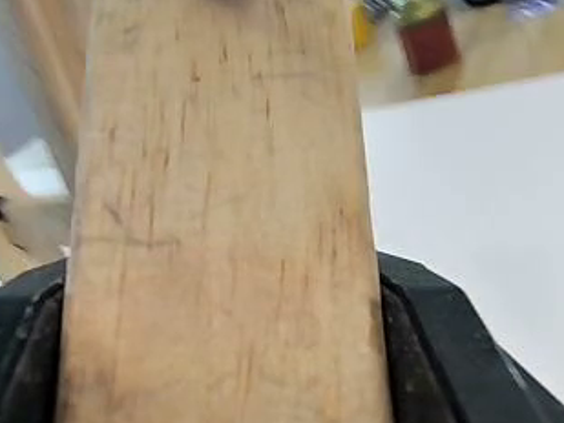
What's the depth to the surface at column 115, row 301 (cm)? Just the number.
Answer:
7.1
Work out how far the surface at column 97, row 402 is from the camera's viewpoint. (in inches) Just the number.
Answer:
2.6
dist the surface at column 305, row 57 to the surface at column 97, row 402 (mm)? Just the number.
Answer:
60
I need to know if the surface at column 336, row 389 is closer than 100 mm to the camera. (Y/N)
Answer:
Y
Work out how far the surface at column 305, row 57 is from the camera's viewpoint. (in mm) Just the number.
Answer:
90
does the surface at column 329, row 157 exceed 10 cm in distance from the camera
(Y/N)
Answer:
N
